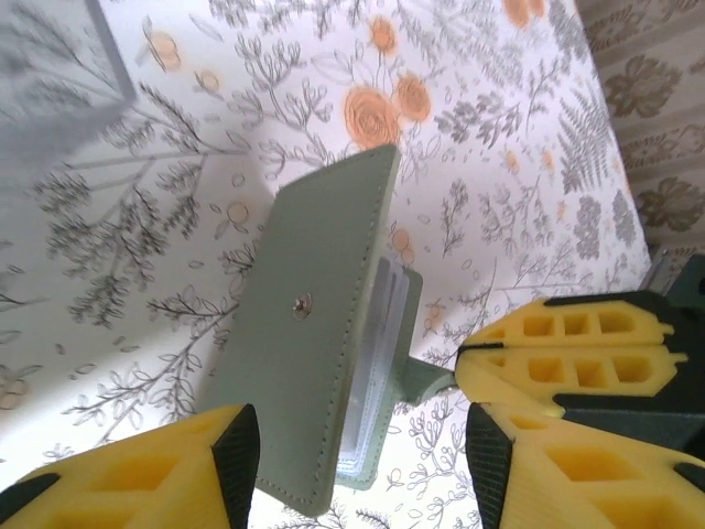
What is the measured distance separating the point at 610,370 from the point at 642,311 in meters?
0.028

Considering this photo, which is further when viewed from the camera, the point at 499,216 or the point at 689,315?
the point at 499,216

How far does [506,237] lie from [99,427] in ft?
0.860

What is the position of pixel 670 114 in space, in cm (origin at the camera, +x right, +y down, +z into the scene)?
(33.8, -16.2, 45.6)

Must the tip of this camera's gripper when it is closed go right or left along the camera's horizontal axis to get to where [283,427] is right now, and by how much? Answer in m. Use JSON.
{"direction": "left", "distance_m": 0.022}

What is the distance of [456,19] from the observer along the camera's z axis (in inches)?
11.55

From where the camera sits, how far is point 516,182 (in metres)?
0.320

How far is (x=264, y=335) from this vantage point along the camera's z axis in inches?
5.72

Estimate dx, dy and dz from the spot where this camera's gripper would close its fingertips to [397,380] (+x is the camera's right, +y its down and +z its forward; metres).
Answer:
(0.017, 0.018, 0.100)

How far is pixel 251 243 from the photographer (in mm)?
180

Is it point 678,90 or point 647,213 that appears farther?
point 647,213

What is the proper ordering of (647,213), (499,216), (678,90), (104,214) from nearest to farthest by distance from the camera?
(104,214)
(499,216)
(678,90)
(647,213)

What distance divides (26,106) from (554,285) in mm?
341

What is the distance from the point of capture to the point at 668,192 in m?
0.493

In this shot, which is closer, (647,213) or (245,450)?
(245,450)

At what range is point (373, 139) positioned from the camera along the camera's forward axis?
23.2 cm

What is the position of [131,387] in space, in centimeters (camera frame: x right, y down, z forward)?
(-7.7, 4.2, 14.6)

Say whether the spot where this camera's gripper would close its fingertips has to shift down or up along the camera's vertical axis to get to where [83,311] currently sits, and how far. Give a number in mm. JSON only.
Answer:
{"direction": "up", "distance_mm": 19}

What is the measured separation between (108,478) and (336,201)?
10.0 cm

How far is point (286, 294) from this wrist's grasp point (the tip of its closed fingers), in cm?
6.2

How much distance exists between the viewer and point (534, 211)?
1.094ft

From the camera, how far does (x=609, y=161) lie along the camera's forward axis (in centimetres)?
44.5

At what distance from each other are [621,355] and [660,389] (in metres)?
0.015

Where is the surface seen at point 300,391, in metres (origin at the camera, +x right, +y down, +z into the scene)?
(-0.016, 0.035, 0.119)

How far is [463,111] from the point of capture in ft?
0.940

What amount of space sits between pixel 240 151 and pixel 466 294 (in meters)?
0.160

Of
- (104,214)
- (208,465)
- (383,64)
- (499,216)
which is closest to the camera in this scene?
(208,465)
